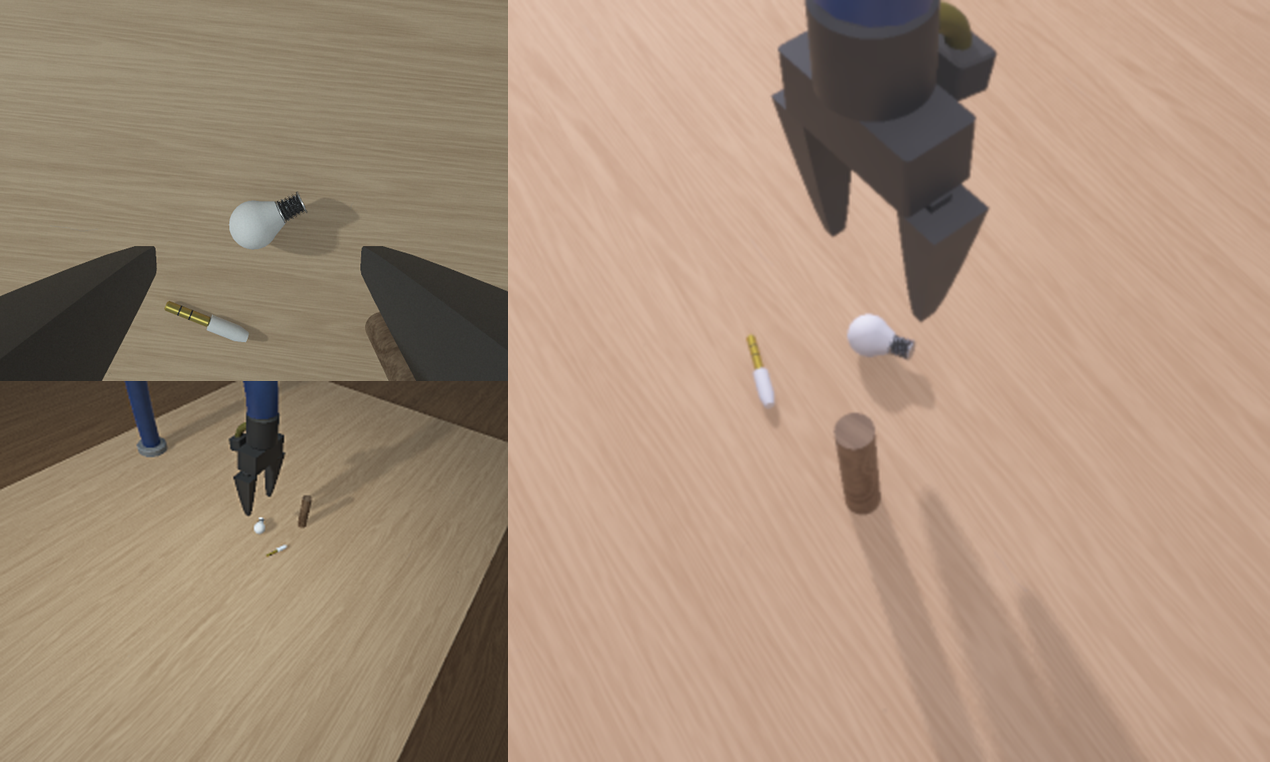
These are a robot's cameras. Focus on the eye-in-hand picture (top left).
the bulb at (263, 219) to the plug at (211, 323) dist:
3.2 inches
the cylinder at (387, 349) observed depth:
7.2 inches
the bulb at (263, 219) z distance from camera:
6.9 inches
measured distance pixel (461, 98) to the cylinder at (387, 349):
5.7 inches
the plug at (211, 323) z distance from camera:
8.2 inches
viewer distance to pixel (174, 3):
7.1 inches
